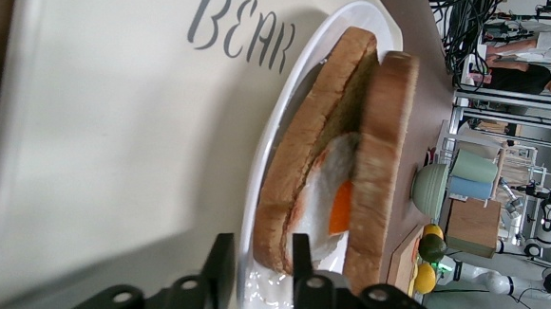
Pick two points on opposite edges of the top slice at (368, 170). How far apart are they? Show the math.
True size ≈ 1.9 cm
Opposite edges: (354, 168), (396, 176)
Size in pixels = √((396 − 354)² + (176 − 168)²) = 43 px
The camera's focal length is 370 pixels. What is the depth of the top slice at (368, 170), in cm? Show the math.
Depth = focal length × true size ÷ size in pixels = 370 × 1.9 ÷ 43 = 16.3 cm
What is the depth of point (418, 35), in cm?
55.3
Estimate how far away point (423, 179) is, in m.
0.745
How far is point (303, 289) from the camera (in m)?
0.114
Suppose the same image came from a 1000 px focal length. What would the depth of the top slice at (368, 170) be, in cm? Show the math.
Depth = focal length × true size ÷ size in pixels = 1000 × 1.9 ÷ 43 = 44.2 cm
